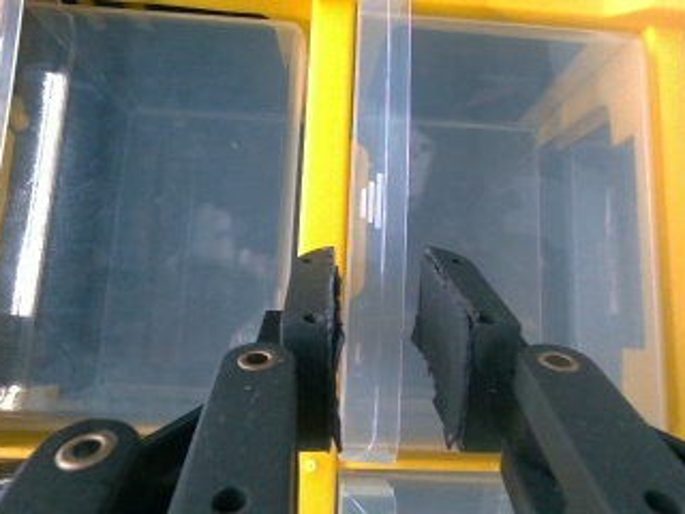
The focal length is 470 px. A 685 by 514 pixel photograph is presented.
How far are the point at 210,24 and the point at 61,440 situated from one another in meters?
0.117

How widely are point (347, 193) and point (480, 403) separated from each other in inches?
2.42

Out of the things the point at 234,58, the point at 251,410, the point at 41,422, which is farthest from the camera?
the point at 234,58

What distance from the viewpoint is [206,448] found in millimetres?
54

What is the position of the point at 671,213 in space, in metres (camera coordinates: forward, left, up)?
(0.123, -0.087, 0.012)

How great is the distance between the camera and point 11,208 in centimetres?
11.7

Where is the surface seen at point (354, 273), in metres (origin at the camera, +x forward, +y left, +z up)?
(0.113, -0.003, -0.004)

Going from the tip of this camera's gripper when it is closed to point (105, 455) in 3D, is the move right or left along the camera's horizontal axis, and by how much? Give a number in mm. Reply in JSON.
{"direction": "left", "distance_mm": 37}

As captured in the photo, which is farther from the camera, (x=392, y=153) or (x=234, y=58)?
(x=234, y=58)

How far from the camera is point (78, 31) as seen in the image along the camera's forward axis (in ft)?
0.427

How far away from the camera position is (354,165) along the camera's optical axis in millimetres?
118

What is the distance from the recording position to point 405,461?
0.113 meters

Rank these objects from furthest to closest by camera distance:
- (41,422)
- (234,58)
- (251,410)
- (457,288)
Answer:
1. (234,58)
2. (41,422)
3. (457,288)
4. (251,410)

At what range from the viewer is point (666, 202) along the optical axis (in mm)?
124

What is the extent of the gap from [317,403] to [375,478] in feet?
0.158

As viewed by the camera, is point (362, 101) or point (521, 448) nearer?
point (521, 448)

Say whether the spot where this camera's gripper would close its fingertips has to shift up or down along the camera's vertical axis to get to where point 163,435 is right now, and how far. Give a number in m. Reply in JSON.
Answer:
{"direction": "down", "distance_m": 0.018}

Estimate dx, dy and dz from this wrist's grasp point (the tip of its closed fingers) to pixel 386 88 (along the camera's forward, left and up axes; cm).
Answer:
(0.5, -0.3, 5.0)

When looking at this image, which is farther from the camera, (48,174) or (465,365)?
(48,174)

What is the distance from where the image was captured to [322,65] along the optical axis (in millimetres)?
124

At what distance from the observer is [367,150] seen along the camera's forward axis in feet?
0.383

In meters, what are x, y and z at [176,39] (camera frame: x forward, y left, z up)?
(0.135, 0.049, 0.064)

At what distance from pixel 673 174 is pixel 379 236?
83 millimetres

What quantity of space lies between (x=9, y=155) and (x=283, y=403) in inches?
4.14

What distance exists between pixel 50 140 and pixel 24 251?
32 mm

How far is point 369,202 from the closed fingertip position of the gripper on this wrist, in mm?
21

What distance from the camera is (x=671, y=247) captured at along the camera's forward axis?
0.400 ft
